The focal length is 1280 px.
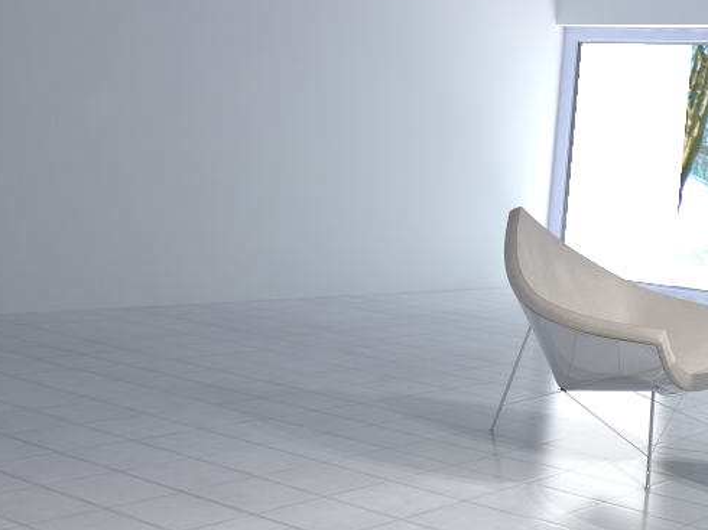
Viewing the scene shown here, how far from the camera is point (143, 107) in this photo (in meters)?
6.68

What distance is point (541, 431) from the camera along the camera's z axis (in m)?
4.36

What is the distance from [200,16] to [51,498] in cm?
418

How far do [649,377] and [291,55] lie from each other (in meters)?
4.27

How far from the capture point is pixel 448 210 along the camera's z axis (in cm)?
883

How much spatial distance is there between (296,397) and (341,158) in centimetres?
346

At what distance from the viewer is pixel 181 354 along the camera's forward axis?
5398mm

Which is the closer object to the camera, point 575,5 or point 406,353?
point 406,353

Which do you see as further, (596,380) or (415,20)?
(415,20)

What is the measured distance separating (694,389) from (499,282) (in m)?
5.65

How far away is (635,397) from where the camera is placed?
513 centimetres

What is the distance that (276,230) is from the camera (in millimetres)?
7550

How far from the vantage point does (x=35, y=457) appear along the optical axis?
356 centimetres

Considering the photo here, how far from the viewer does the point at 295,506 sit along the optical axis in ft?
10.6

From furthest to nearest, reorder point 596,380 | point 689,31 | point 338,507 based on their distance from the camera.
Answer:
point 689,31 > point 596,380 > point 338,507

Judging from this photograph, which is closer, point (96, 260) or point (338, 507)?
point (338, 507)

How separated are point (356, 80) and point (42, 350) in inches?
130

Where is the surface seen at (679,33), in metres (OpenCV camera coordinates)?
(2.36, -1.68, 9.11)

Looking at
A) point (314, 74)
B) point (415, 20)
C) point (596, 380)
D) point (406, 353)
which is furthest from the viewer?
point (415, 20)

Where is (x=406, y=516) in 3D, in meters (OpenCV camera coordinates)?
(0.13, 0.62, 3.22)

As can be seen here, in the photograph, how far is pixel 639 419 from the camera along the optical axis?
4.69 metres

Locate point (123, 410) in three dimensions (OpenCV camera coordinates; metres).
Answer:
(-0.74, 0.47, 4.22)

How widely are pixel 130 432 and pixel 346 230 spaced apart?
421cm
